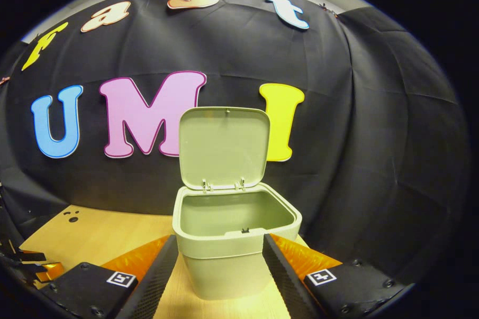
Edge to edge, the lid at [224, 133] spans 0.190 metres.
